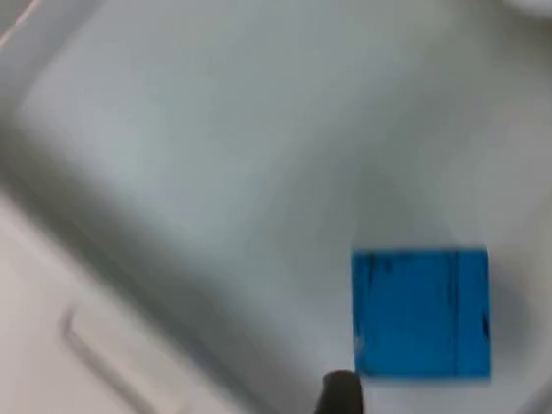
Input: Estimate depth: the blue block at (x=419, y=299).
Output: 8.5in, roughly.
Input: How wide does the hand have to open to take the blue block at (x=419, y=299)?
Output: roughly 1.9in
